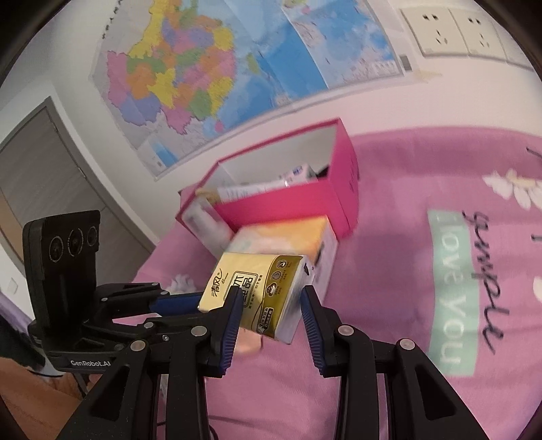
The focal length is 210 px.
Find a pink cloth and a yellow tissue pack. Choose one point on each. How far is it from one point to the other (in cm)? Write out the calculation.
Pink cloth: pixel (390, 271), depth ≈ 18.6 cm
Yellow tissue pack: pixel (257, 291), depth ≈ 11.8 cm
Offset in the image plane ≈ 12.7 cm
Depth offset = 18.6 - 11.8 = 6.8 cm
Straight-line distance = sqrt(offset in the image plane^2 + depth offset^2) = sqrt(12.7^2 + 6.8^2) = 14.4 cm
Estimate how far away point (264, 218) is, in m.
0.261
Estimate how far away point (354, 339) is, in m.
0.068
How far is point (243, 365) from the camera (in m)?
0.190
